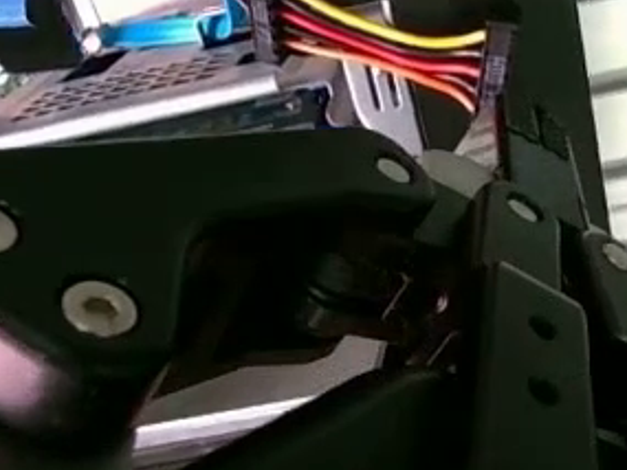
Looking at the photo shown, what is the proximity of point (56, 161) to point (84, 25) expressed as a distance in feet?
0.92

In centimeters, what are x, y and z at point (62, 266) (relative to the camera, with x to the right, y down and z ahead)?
(-2.1, 0.3, 7.8)

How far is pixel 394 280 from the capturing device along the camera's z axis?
0.12 m

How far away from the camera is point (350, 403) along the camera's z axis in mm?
84

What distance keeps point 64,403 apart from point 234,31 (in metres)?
0.20

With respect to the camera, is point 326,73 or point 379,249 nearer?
point 379,249

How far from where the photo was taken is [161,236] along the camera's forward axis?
0.284 ft

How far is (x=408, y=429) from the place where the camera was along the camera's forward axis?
0.08 metres

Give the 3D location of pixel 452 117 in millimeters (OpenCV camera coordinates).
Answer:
(29, -25, 180)

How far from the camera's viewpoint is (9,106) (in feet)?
0.84

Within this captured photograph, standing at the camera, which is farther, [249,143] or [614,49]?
[614,49]

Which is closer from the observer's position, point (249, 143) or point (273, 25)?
point (249, 143)

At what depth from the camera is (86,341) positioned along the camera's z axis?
7.3 centimetres

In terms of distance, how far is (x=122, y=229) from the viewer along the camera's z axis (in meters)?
0.09

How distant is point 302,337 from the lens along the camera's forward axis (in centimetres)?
11.2

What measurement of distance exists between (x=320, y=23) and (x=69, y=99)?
0.324 feet

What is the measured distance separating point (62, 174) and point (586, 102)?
120 millimetres
